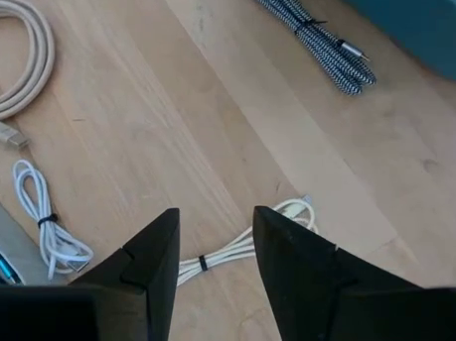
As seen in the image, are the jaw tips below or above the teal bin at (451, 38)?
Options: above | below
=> below
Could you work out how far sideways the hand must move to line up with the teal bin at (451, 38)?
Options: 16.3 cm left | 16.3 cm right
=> 16.3 cm right
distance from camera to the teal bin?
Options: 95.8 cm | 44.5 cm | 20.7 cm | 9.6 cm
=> 20.7 cm
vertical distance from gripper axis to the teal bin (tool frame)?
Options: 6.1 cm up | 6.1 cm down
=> 6.1 cm up
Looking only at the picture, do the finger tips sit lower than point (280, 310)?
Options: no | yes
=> no
